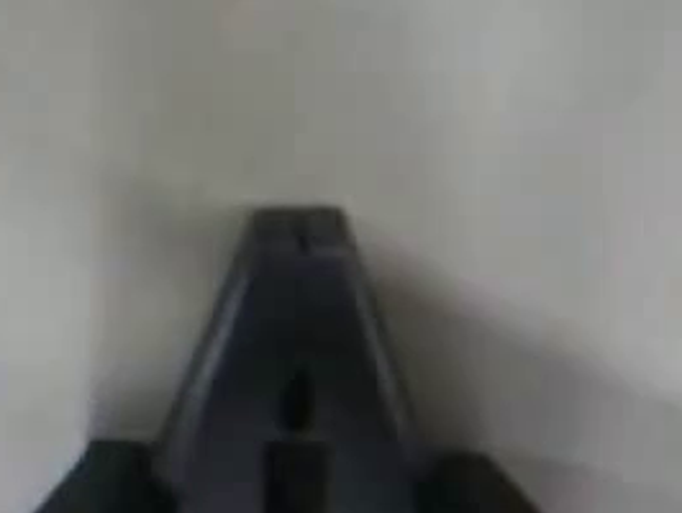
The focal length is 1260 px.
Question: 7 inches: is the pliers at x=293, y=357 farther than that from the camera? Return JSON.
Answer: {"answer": false}

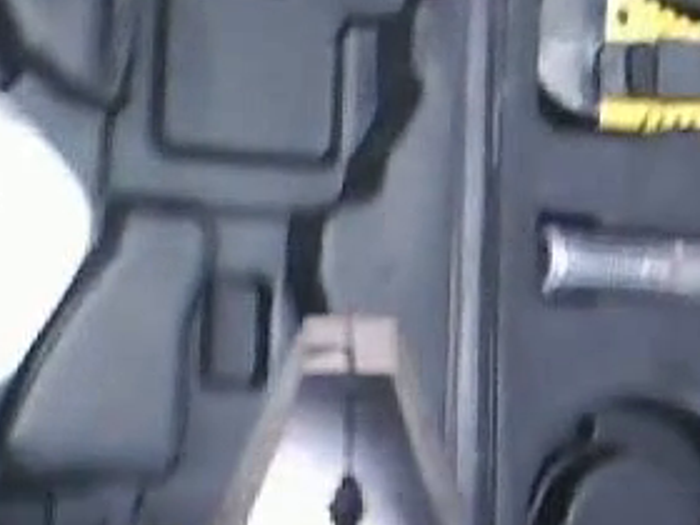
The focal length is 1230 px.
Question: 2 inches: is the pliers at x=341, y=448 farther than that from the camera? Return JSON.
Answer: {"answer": true}

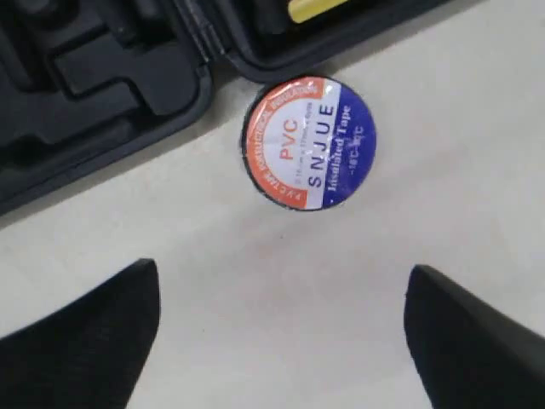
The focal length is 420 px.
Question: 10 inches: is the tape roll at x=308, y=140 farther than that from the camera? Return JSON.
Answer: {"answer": false}

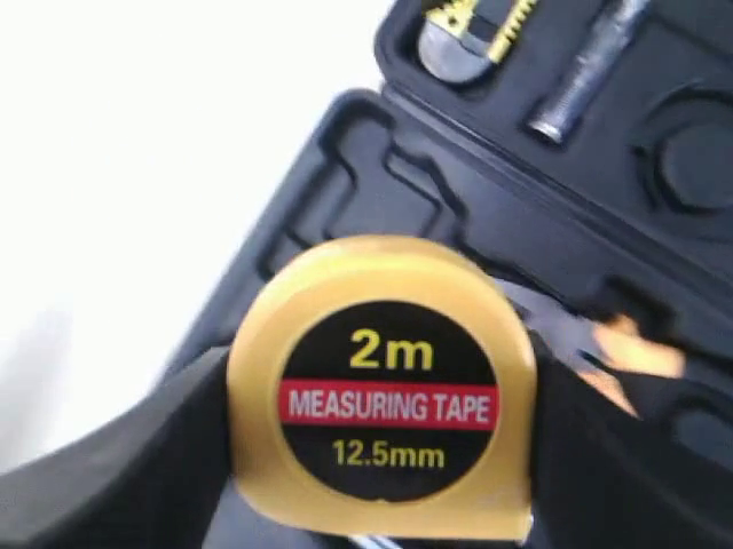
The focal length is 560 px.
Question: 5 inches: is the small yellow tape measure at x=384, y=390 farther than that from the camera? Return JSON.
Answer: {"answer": false}

